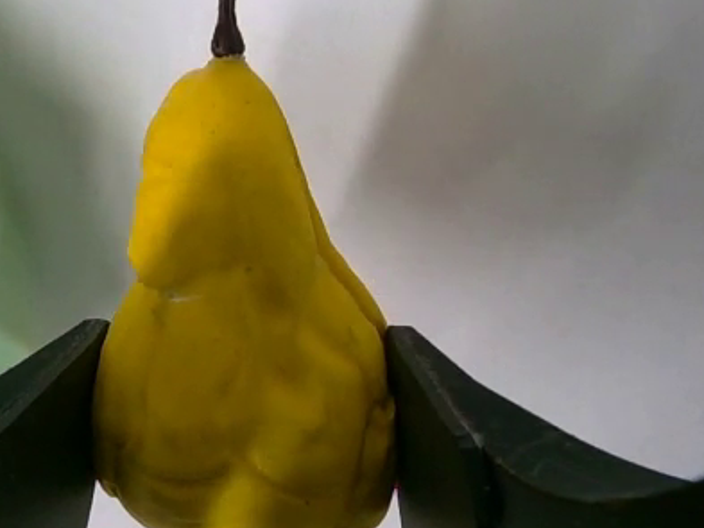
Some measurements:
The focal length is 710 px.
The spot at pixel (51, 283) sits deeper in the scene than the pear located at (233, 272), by 17.5 cm.
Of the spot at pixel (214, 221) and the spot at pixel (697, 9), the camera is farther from the spot at pixel (697, 9).
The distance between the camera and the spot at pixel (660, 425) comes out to 24.5 cm.
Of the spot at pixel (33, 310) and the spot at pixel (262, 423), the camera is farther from the spot at pixel (33, 310).
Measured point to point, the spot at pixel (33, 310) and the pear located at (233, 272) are 22.6 cm apart.
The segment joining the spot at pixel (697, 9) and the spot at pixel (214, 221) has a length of 12.9 cm.
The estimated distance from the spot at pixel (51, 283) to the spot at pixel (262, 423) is 20.9 cm.
